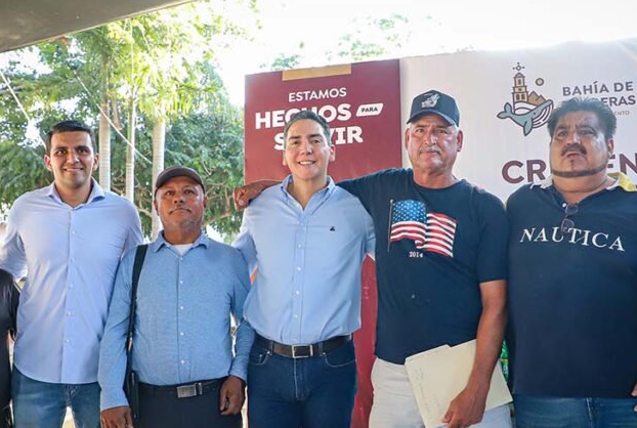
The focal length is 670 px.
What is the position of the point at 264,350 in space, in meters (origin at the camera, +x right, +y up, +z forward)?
(-0.23, -0.59, 2.87)

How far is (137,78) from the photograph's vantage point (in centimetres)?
1184

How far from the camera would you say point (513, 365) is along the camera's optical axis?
252 centimetres

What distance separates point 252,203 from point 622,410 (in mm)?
1813

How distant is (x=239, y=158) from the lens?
21707 mm

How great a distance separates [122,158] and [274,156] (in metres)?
17.5

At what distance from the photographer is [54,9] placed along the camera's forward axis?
339cm

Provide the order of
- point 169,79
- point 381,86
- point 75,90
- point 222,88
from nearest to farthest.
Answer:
1. point 381,86
2. point 169,79
3. point 75,90
4. point 222,88

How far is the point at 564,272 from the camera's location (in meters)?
2.42

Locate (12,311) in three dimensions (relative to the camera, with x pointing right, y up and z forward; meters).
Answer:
(-1.38, -0.45, 3.07)

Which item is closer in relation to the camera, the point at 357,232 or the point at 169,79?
the point at 357,232

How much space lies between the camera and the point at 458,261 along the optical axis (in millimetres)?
2615

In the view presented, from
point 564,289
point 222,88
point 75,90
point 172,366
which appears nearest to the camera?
point 564,289

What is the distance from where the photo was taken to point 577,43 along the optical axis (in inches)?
172

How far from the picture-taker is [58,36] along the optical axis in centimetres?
365

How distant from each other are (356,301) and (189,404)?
0.85 m

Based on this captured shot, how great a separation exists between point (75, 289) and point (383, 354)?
1.42m

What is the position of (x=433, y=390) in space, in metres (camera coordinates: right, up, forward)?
(0.45, -0.69, 2.52)

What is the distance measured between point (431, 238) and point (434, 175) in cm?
29

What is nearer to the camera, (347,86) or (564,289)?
(564,289)

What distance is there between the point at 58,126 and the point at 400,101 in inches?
89.3

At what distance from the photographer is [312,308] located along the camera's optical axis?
2.83 meters

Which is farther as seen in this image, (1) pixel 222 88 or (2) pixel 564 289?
(1) pixel 222 88
